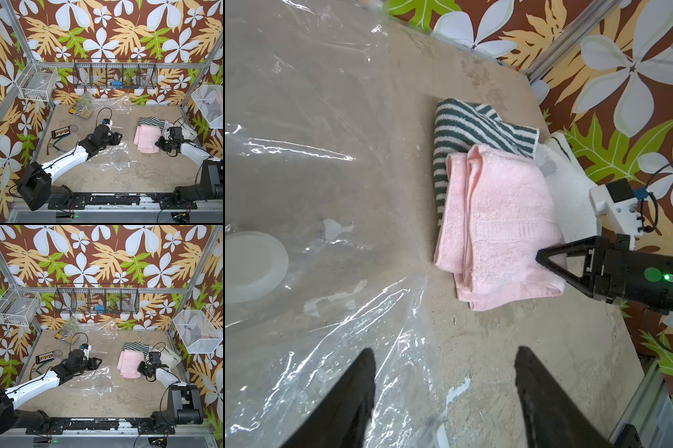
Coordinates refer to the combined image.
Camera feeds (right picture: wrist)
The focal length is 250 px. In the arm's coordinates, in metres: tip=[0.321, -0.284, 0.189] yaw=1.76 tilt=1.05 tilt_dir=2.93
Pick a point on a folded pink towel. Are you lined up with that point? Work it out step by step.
Folded pink towel: at (500, 228)
Spot straight below the gripper: (339, 356)
Gap right in the image ~ 0.157 m
Gap up in the image ~ 0.135 m
Image right, in the arm's axes = (cos(yaw), sin(yaw)) = (cos(1.76), sin(1.76)) = (-0.188, 0.982)
Image up, in the arm's axes = (-sin(yaw), cos(yaw)) = (-0.982, -0.188)
Move = gap right * image right + gap up * image up = 0.157 * (-0.188, 0.982) + 0.135 * (-0.982, -0.188) = (-0.162, 0.129) m
New position = tip + move = (0.321, -0.284) + (-0.162, 0.129) = (0.159, -0.155) m
Length of the move = sqrt((-0.162)**2 + 0.129**2) = 0.207 m
Lined up (within 0.02 m)? 0.207 >= 0.02, so no
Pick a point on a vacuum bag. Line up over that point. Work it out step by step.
Vacuum bag: at (229, 155)
Spot straight below the gripper: (339, 356)
Gap right in the image ~ -0.124 m
Gap up in the image ~ 0.153 m
Image right, in the arm's axes = (cos(yaw), sin(yaw)) = (cos(1.76), sin(1.76)) = (-0.188, 0.982)
Image up, in the arm's axes = (-sin(yaw), cos(yaw)) = (-0.982, -0.188)
Move = gap right * image right + gap up * image up = -0.124 * (-0.188, 0.982) + 0.153 * (-0.982, -0.188) = (-0.127, -0.151) m
New position = tip + move = (0.321, -0.284) + (-0.127, -0.151) = (0.194, -0.435) m
Length of the move = sqrt((-0.127)**2 + (-0.151)**2) = 0.197 m
Lined up already (within 0.02 m)? 0.197 >= 0.02, so no
